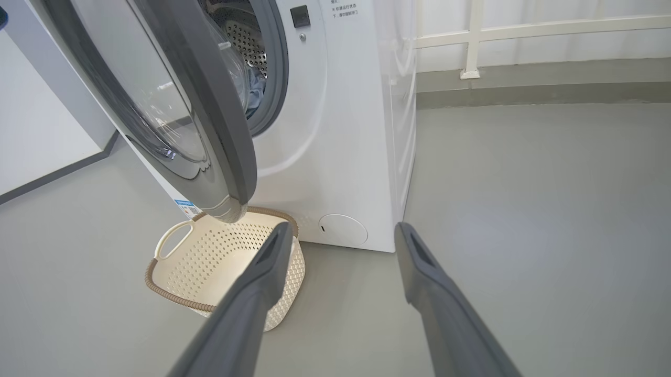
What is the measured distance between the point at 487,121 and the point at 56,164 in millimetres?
2052

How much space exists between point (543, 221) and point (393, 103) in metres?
0.414

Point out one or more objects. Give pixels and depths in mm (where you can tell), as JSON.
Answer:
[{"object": "washer", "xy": [346, 131], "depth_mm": 368}, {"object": "blue sticker", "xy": [185, 206]}]

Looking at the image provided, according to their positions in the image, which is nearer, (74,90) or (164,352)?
(164,352)

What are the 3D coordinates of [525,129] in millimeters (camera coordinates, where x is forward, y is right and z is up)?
(776, 585, 185)

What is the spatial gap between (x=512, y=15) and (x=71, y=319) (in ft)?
5.280

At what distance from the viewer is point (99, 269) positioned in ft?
2.339

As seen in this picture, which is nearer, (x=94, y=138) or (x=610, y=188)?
(x=610, y=188)

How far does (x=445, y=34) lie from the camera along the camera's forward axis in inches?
36.12

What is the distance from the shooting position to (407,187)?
2.053ft

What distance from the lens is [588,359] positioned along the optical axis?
0.326 meters

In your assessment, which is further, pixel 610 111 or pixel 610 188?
pixel 610 111

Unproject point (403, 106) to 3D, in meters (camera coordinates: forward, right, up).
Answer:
(0.487, 0.129, 0.158)

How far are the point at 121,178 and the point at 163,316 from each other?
3.111ft

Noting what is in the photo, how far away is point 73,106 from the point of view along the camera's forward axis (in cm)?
118.9

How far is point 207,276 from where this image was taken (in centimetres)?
58.9

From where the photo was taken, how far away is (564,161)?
0.638 metres

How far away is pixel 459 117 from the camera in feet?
2.986
